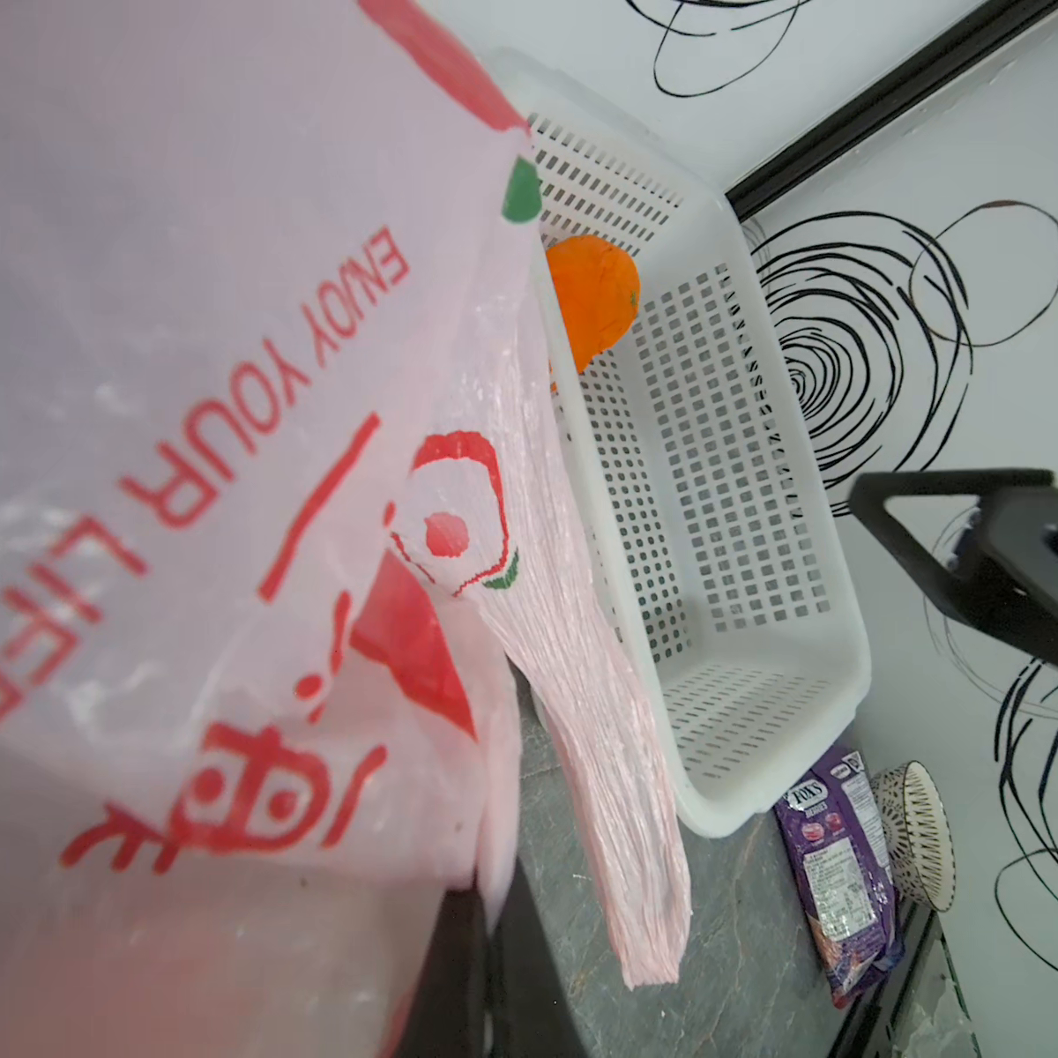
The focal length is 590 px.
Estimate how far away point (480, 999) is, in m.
0.065
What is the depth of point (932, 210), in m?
0.584
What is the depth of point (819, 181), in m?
0.652
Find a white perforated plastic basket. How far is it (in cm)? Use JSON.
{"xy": [721, 575], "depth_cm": 43.7}
